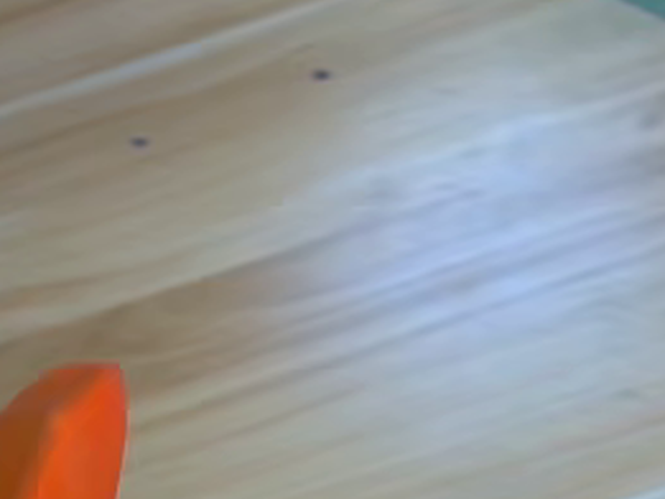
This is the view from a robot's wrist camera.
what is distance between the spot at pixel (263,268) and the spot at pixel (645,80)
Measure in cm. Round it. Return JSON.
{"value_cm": 15}
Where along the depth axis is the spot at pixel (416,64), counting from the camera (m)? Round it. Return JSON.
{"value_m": 0.35}
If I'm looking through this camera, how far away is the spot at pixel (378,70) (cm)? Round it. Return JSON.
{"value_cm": 35}
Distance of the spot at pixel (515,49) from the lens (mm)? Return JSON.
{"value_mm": 354}
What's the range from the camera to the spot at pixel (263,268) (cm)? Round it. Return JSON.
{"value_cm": 36}
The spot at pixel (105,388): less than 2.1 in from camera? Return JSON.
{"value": false}
